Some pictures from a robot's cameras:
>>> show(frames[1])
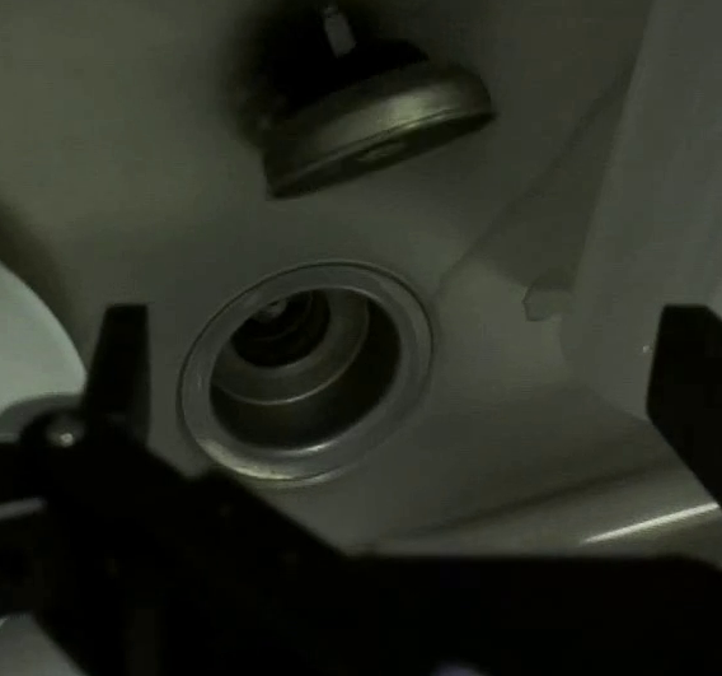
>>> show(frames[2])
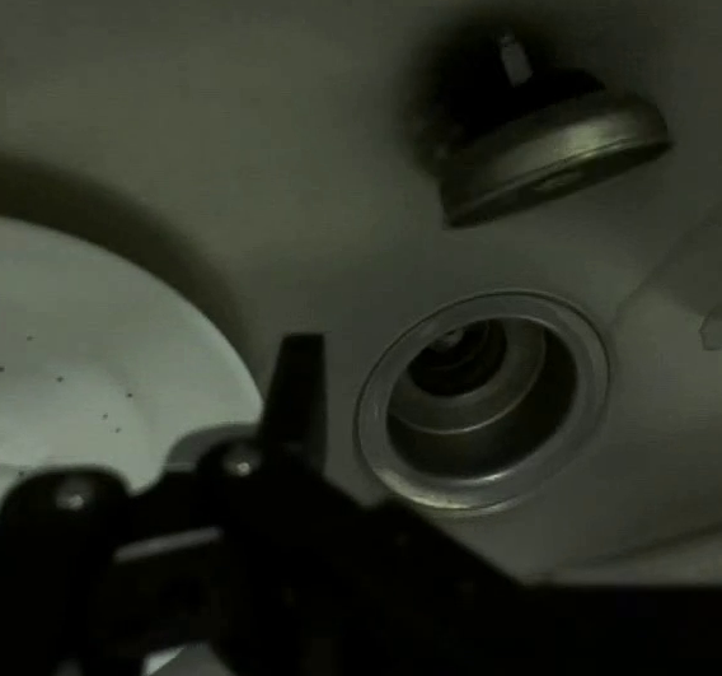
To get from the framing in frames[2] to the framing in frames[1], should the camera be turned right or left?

Right

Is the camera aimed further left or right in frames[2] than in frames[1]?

Left

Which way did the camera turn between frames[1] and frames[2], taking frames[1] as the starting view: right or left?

Left

